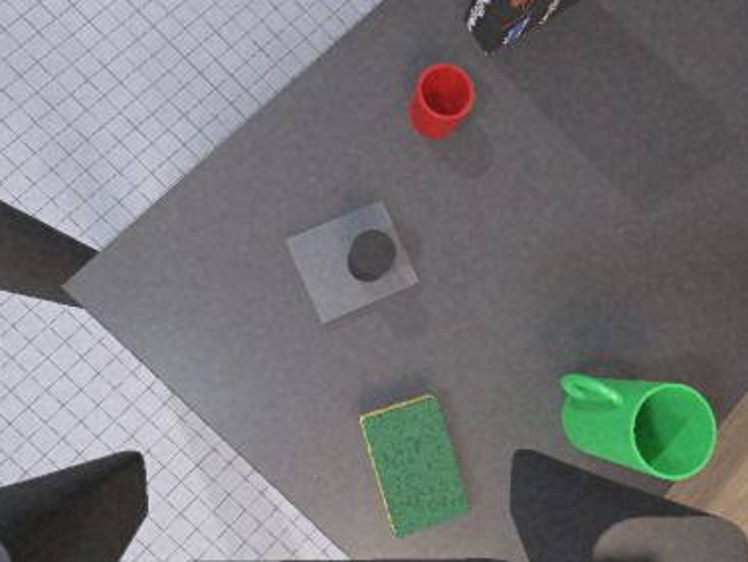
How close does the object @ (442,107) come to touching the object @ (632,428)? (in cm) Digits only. 26.1
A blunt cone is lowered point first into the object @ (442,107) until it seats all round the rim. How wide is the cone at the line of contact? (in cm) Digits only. 4.7
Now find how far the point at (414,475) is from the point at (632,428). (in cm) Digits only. 19.1
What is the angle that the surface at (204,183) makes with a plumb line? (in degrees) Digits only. 90
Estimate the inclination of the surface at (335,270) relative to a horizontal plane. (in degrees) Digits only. 1
